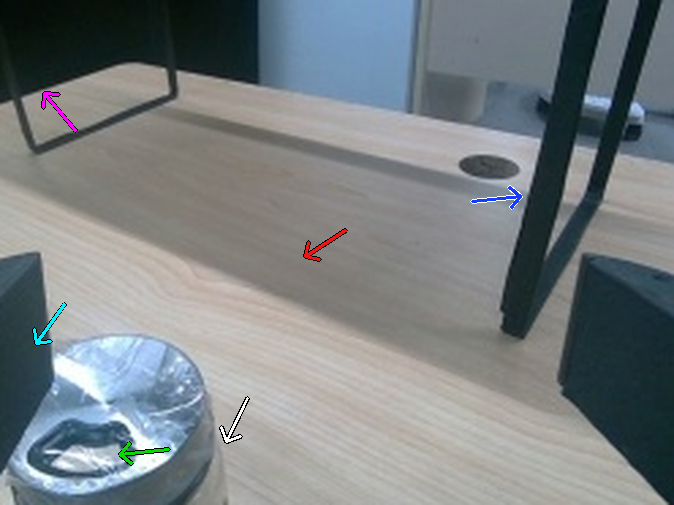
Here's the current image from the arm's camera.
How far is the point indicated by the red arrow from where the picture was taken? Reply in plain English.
Somewhere near 41.7 centimetres.

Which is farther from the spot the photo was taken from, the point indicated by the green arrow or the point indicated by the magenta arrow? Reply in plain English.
The point indicated by the magenta arrow sits farther back.

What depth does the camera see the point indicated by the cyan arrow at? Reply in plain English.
I'd say 8.6 centimetres.

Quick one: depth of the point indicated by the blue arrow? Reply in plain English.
Its depth is about 50.8 centimetres.

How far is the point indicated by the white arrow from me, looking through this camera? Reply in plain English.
It's 27.9 centimetres away.

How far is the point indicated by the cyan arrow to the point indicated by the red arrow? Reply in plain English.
Estimated: 33.1 centimetres.

